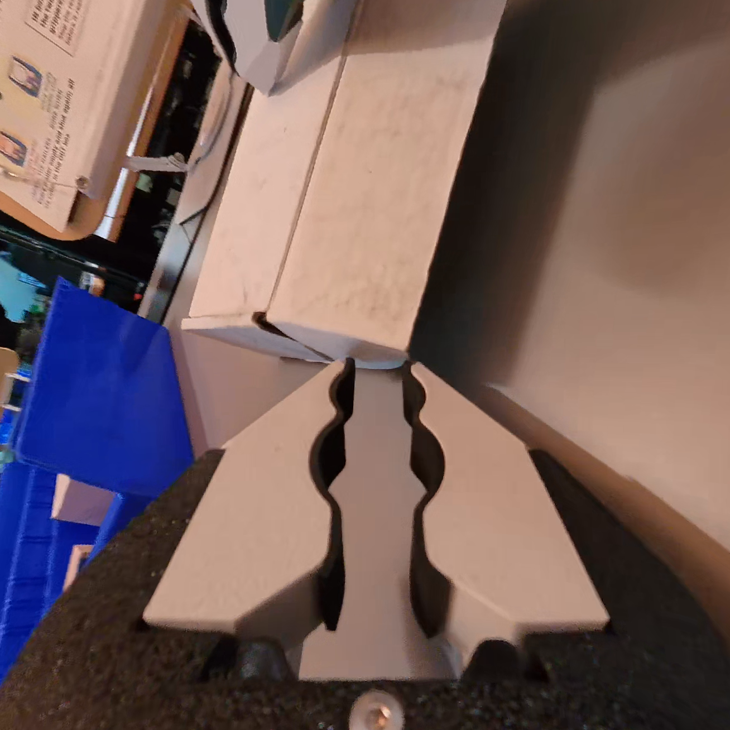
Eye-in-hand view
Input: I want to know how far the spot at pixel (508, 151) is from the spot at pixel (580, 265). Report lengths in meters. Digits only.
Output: 0.060
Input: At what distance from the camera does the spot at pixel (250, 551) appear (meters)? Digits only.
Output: 0.072
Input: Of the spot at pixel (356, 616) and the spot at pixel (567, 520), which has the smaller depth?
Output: spot at pixel (567, 520)
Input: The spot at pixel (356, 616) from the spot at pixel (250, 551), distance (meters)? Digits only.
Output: 0.101
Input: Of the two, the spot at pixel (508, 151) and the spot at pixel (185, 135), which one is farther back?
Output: spot at pixel (185, 135)
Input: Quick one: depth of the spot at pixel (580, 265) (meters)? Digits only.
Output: 0.125
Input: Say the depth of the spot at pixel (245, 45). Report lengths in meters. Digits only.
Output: 0.178
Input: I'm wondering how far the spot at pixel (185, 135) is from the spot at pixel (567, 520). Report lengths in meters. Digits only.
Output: 1.895
